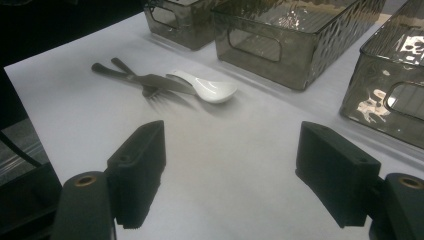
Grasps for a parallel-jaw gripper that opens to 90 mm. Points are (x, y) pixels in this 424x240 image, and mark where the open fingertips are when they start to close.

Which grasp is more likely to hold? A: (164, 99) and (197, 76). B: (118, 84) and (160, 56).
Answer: A

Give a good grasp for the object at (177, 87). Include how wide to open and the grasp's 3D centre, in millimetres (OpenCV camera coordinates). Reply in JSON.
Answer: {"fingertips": [[165, 99], [194, 73]], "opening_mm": 66, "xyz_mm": [-43, -48, 305]}

